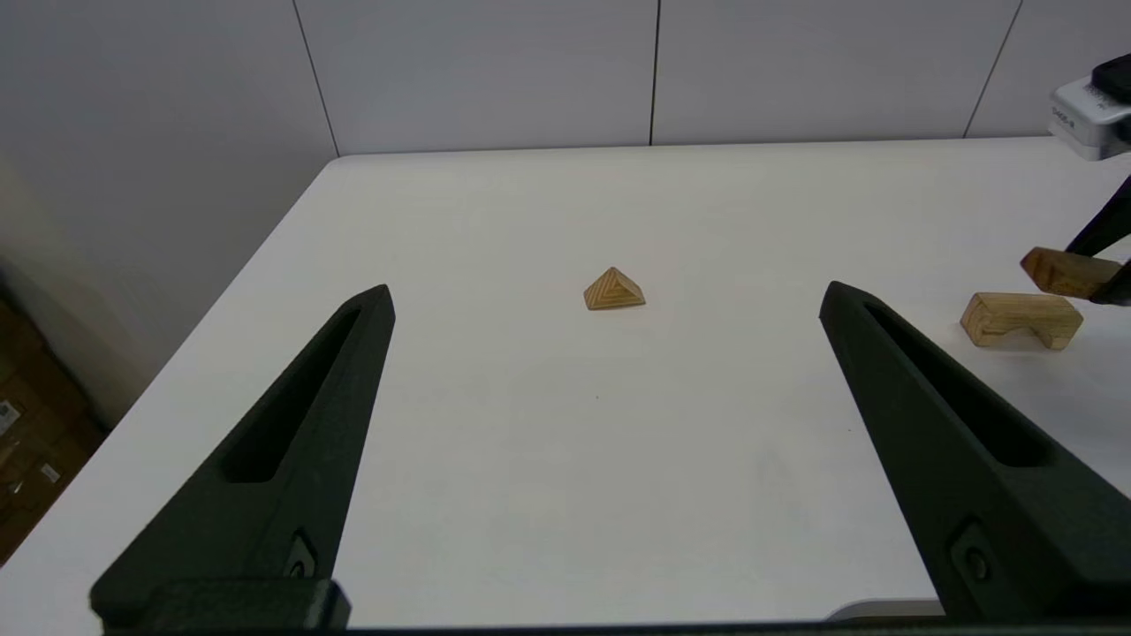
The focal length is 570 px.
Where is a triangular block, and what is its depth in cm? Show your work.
Pixel: (614, 292)
Edge pixels: (585, 290), (636, 284)
Size in pixels = √((636 - 585)² + (290 - 284)²) = 51 px
Physical size ≈ 4.2 cm
Depth = focal length · physical size / size in pixels = 570 · 4.2 / 51 = 46.9 cm
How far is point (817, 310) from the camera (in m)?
0.455
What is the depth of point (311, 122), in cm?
69.7
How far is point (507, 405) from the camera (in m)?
0.384
